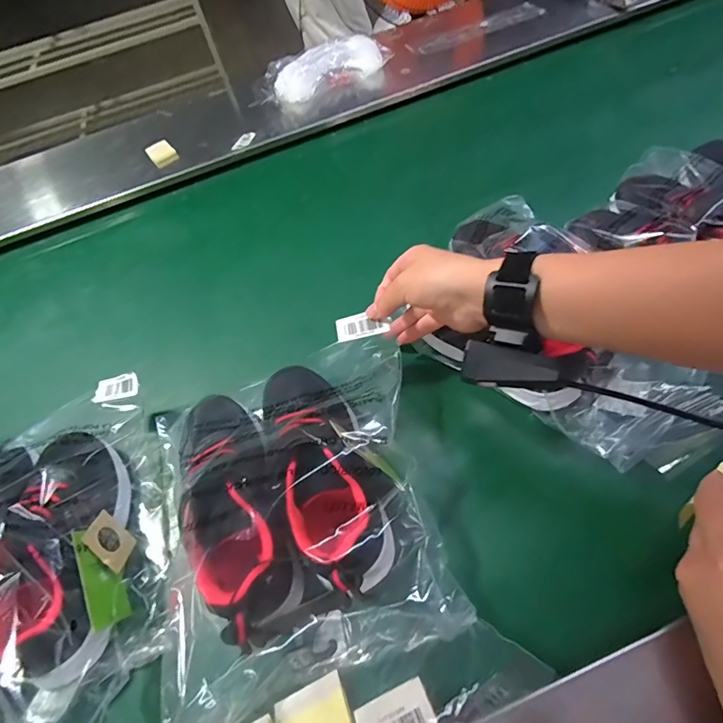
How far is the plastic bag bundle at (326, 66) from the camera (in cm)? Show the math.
Edge pixels: (264, 93), (384, 46)
True size: about 24.4 cm
Size in the image = sqrt((384 - 264)^2 + (93 - 46)^2) = 129 px
Focal length: about 440 px
Distance from the camera = focal length * true size / size in the image = 440 * 24.4 / 129 = 83.2 cm
